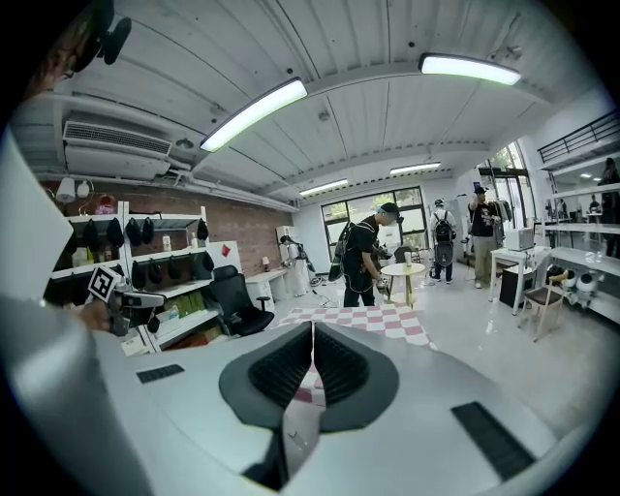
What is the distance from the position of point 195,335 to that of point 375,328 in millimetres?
2633

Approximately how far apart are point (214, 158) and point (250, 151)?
27.18 inches

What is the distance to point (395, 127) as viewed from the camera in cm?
202.8

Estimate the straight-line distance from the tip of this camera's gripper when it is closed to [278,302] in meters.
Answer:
4.03

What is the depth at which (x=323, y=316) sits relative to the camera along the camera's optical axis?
1.02 meters

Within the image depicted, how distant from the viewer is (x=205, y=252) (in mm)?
1882

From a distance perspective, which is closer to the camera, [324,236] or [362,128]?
[362,128]

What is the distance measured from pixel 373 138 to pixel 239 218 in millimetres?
3582

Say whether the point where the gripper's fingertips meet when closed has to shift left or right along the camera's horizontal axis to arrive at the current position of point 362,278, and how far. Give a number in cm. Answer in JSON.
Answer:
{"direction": "right", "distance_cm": 65.6}

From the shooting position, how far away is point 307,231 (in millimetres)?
6042

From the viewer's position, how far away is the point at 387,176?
456.1 cm

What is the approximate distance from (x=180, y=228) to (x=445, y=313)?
15.456 feet

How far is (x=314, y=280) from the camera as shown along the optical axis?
495.9 centimetres

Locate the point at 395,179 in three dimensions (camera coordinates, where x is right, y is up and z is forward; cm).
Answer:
(302.6, 261.9, 469.4)

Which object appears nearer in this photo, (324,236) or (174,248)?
(174,248)

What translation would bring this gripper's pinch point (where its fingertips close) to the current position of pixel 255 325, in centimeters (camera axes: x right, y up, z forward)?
(-74.4, -90.9, 163.2)

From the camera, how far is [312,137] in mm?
2231

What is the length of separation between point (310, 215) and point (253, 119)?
188.38 inches

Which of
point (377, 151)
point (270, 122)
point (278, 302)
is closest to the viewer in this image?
point (270, 122)

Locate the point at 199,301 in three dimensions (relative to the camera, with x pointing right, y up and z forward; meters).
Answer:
(-1.779, -0.791, 1.909)

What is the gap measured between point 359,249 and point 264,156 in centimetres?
252.7

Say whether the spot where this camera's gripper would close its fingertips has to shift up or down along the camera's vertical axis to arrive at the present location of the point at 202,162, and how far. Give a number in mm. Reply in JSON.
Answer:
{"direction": "up", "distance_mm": 1521}

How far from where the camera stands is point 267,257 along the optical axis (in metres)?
4.40

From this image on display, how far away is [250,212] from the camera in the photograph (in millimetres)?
3954

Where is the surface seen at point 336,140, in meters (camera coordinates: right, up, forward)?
(0.451, 2.105, 2.421)

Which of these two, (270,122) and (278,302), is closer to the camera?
(270,122)

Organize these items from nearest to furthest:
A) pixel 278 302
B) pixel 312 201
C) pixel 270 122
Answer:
pixel 270 122 < pixel 278 302 < pixel 312 201
